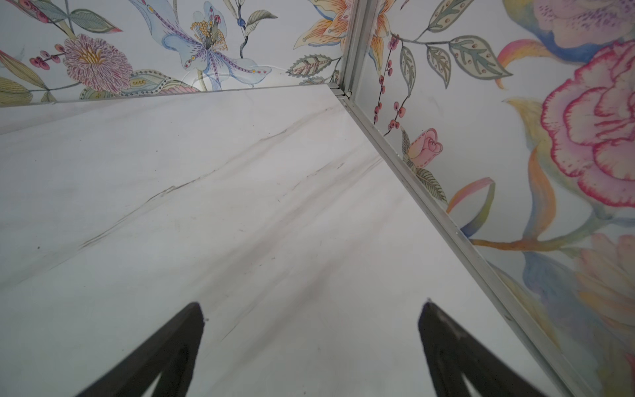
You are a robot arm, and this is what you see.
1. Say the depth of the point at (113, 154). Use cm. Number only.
29.2
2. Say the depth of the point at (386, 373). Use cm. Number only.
17.1
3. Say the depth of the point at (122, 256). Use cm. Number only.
20.9
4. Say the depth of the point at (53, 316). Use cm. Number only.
17.5
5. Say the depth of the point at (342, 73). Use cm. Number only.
51.0
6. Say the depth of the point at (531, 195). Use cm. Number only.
23.5
